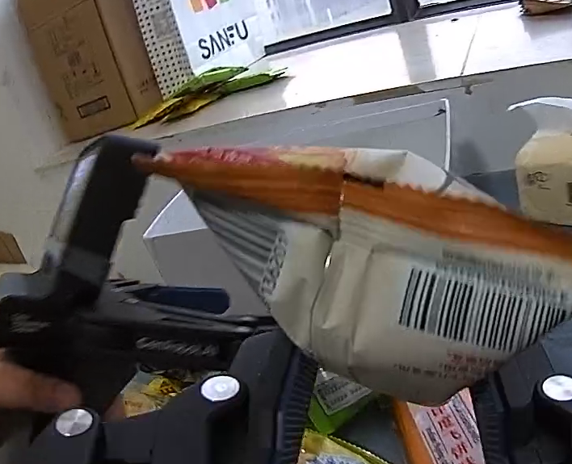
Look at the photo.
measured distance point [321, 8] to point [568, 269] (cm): 121.1
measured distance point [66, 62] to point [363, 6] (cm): 70.5
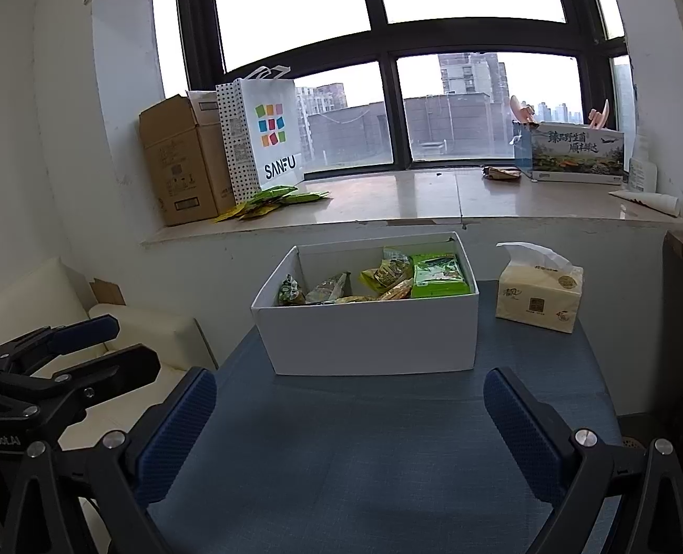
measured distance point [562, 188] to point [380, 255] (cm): 52.0
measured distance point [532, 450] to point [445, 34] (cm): 114.7
